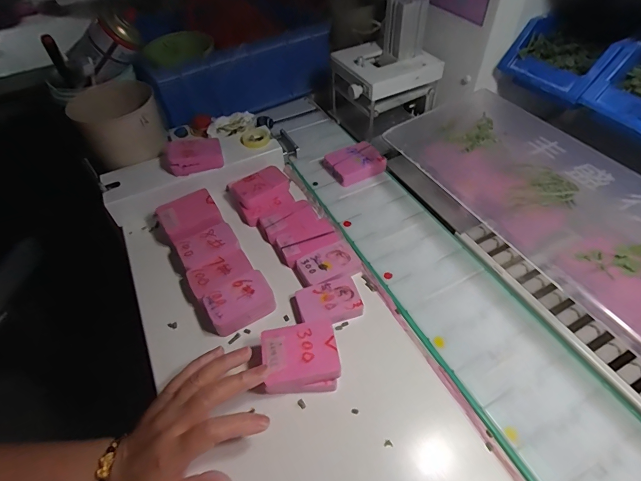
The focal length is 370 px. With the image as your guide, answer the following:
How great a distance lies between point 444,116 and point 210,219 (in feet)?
1.090

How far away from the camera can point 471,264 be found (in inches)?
17.28

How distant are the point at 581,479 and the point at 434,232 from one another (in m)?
0.277

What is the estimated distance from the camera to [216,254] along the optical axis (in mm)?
446

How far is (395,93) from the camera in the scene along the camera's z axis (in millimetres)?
545

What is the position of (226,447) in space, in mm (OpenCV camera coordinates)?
(-85, 187, 332)

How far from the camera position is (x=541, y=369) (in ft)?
1.166

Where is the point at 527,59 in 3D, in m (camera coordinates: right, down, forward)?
(0.271, -0.237, 0.481)

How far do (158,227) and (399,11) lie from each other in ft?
1.500

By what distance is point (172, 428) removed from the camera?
303 mm

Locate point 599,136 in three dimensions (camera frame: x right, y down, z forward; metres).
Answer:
(0.441, -0.164, 0.581)

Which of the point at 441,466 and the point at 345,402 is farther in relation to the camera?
the point at 345,402

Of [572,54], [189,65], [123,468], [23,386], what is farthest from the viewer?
[23,386]

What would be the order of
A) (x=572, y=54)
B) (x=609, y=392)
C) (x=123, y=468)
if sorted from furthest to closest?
1. (x=572, y=54)
2. (x=609, y=392)
3. (x=123, y=468)

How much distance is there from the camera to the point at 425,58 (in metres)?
0.569

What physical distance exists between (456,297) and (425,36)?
0.396 meters

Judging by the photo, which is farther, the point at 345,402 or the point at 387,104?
the point at 387,104

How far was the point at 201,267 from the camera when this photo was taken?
0.435 m

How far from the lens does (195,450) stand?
0.290 m

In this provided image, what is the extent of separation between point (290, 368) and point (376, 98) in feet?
1.301

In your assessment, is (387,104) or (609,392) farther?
(387,104)

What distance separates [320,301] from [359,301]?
0.043 meters

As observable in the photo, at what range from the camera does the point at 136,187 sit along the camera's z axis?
527mm
